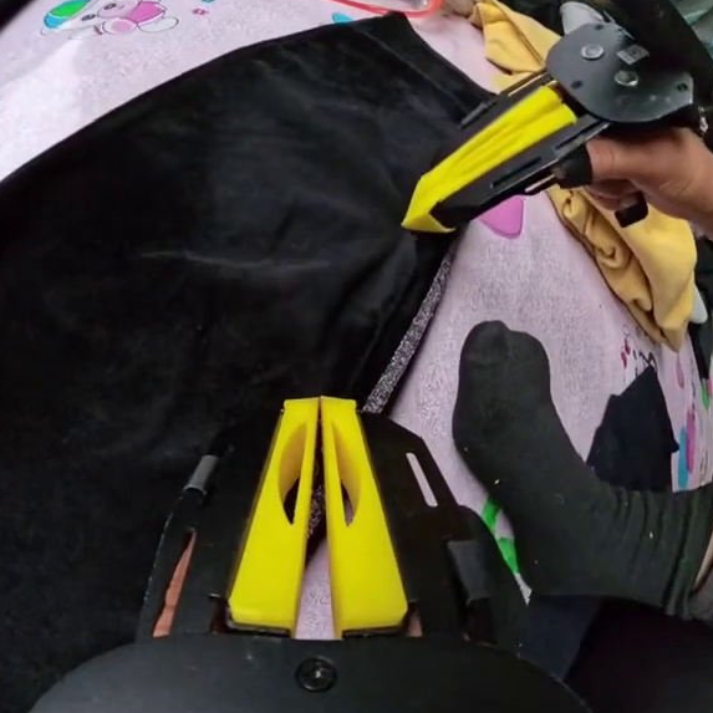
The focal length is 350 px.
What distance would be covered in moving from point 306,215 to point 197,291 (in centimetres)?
9.7

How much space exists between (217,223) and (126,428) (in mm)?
140

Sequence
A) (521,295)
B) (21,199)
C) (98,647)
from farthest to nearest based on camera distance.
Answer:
(521,295), (21,199), (98,647)

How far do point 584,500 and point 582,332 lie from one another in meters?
0.26

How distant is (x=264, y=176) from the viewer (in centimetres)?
23.5

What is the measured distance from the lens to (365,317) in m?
0.24

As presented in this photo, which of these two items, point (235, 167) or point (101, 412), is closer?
point (101, 412)

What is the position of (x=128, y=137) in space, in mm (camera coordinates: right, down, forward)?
(-155, -166, 195)

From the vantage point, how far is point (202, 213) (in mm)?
208

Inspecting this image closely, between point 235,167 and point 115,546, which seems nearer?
point 115,546

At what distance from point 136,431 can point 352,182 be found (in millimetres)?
238

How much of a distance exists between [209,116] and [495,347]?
0.915 feet

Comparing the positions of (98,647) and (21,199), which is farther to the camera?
(21,199)

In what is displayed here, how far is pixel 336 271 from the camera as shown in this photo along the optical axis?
0.24m

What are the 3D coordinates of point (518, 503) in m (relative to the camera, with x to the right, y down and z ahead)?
(0.121, 0.102, 0.229)

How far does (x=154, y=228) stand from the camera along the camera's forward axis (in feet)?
0.63

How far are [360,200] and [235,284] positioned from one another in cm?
12.4

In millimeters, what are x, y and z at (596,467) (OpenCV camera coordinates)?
(291, 119, 353)

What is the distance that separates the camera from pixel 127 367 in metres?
0.17

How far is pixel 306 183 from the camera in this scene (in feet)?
0.81

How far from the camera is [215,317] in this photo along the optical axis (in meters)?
0.20

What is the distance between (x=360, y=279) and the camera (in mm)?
245

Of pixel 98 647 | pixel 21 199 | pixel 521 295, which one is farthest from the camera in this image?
pixel 521 295
